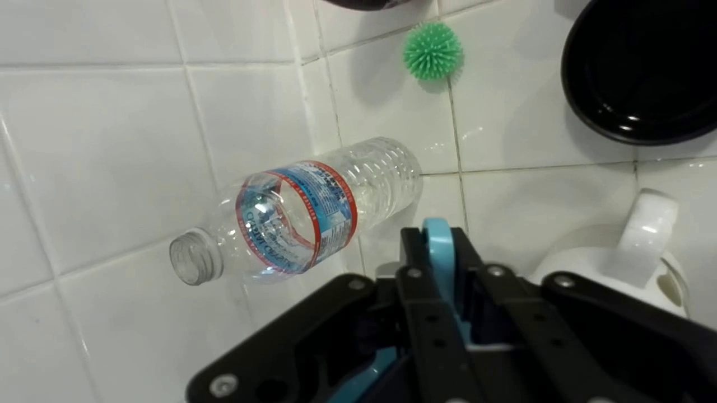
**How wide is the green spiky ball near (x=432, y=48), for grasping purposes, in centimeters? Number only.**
3.9

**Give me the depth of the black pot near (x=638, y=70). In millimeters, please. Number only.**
224

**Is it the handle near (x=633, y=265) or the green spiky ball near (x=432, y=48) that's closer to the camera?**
handle

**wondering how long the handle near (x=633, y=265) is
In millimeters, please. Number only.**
47

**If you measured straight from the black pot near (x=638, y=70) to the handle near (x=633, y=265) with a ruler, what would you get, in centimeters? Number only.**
10.8

